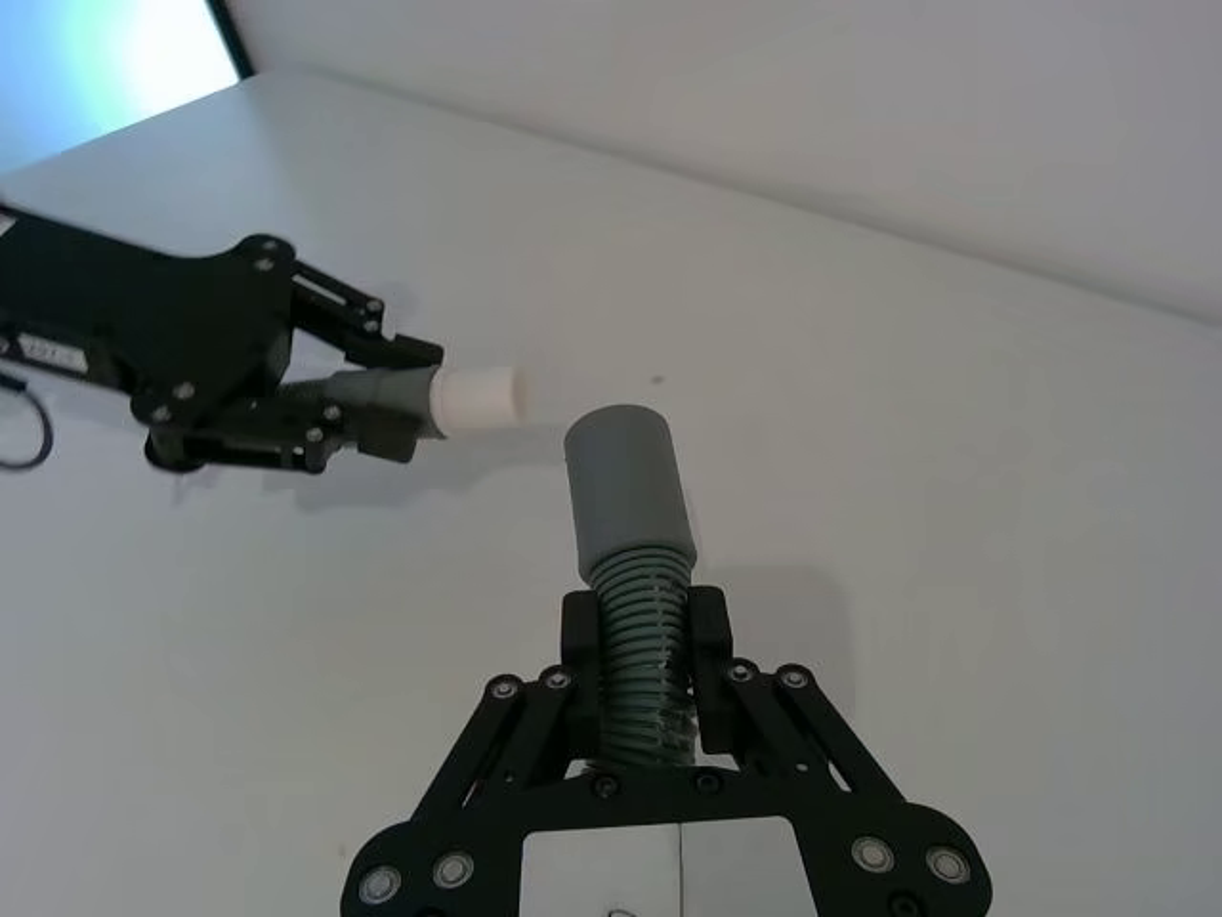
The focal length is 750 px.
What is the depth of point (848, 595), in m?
0.279
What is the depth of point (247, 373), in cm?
22.9
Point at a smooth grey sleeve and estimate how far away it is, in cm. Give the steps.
Position in the image: (631, 488)
Opposite edges: (572, 498), (679, 484)
Size in the image = sqrt((679 - 572)^2 + (498 - 484)^2) = 108 px
Real size: about 2.6 cm
Depth = focal length * real size / size in the image = 750 * 2.6 / 108 = 18.1 cm
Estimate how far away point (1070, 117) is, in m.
0.377
